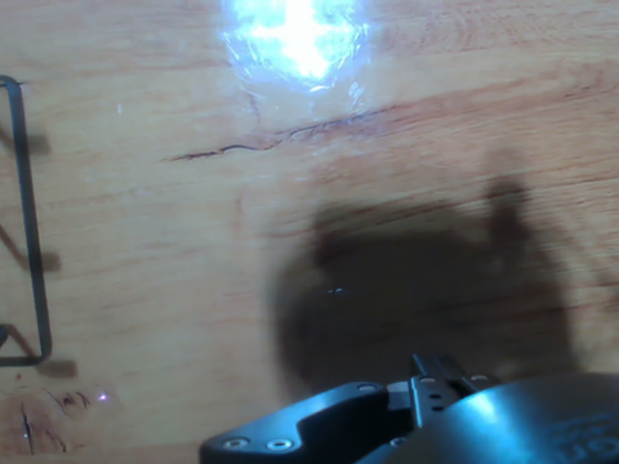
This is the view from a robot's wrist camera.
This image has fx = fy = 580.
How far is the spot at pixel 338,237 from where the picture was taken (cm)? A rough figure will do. Roughly 42 cm.
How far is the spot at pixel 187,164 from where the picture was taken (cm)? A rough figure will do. Roughly 41 cm.
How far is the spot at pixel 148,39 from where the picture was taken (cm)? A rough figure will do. Roughly 39 cm.
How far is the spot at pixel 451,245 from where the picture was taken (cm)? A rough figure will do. Roughly 42 cm.
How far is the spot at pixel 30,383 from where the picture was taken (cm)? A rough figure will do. Roughly 44 cm.
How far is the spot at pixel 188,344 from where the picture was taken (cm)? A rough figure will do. Roughly 44 cm.
